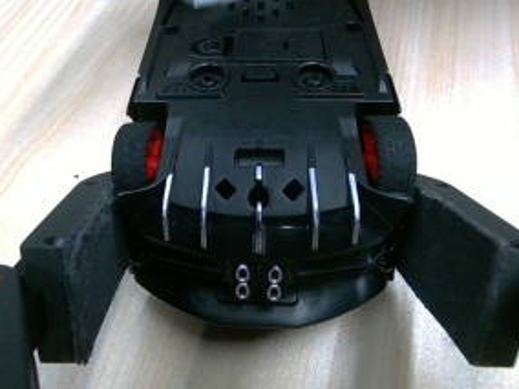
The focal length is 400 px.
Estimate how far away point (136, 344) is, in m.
0.11
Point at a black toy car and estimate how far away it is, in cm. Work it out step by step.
Pixel: (264, 154)
Edges: (120, 196), (399, 109)
Apparent size = sqrt((399 - 120)^2 + (196 - 109)^2) = 292 px
Physical size ≈ 6.4 cm
Depth = focal length * physical size / apparent size = 400 * 6.4 / 292 = 8.8 cm
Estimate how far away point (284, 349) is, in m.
0.10
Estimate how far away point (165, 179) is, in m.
0.08
